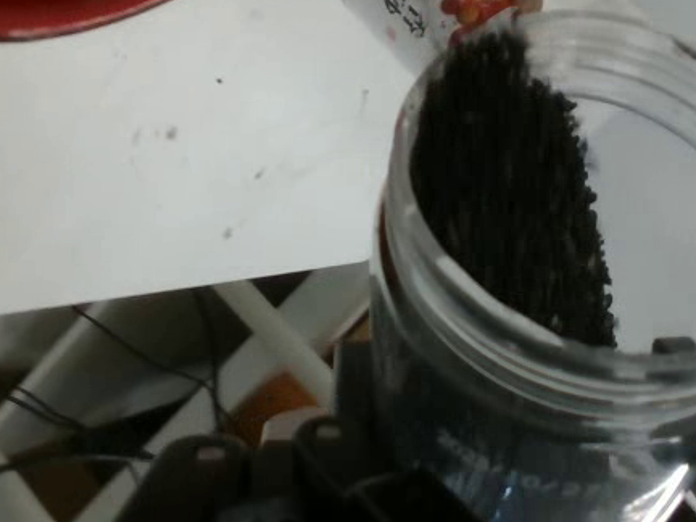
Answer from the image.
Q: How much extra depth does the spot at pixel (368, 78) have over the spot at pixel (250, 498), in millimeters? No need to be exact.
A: 360
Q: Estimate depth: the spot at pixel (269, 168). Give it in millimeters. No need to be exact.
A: 494
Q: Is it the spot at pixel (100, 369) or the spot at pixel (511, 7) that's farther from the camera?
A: spot at pixel (100, 369)
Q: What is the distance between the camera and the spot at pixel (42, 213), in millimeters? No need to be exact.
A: 377
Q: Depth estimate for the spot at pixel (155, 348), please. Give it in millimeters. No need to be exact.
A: 1504
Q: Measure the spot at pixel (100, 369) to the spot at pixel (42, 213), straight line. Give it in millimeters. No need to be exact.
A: 1117
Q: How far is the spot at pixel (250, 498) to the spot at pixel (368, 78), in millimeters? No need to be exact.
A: 382
